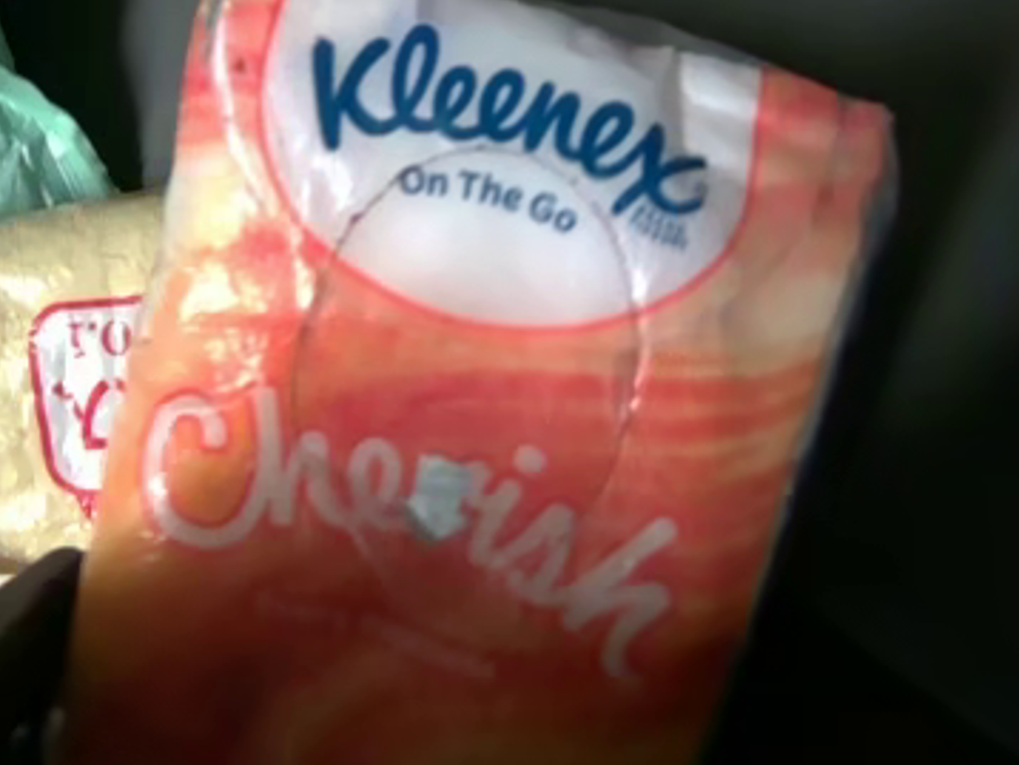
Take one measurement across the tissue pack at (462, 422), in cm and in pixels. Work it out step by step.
Physical size ≈ 5.0 cm
Opposite edges: (134, 357), (793, 488)
Size in the image = √((793 − 134)² + (488 − 357)²) = 672 px
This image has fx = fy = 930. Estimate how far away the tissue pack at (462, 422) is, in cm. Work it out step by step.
Distance from the camera = focal length × physical size ÷ size in the image = 930 × 5.0 ÷ 672 = 6.9 cm
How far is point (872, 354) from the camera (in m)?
0.111
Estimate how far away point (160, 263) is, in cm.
7.2
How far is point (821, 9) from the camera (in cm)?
10.9
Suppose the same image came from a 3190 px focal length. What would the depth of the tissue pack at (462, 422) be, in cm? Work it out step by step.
Distance from the camera = focal length × physical size ÷ size in the image = 3190 × 5.0 ÷ 672 = 23.7 cm
